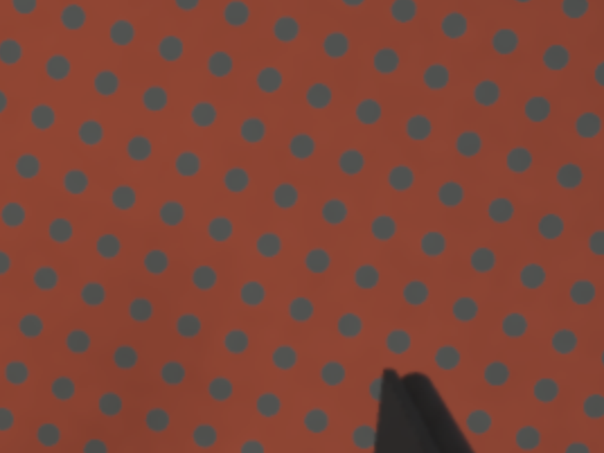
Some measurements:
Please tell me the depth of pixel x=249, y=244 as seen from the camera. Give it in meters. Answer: 0.161 meters
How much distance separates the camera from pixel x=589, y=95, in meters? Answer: 0.167 meters
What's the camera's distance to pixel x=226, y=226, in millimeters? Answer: 161 millimeters
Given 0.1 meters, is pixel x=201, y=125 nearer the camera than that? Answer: No
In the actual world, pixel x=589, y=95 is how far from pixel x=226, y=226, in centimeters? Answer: 6.9 centimeters
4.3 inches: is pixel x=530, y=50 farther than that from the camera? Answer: Yes
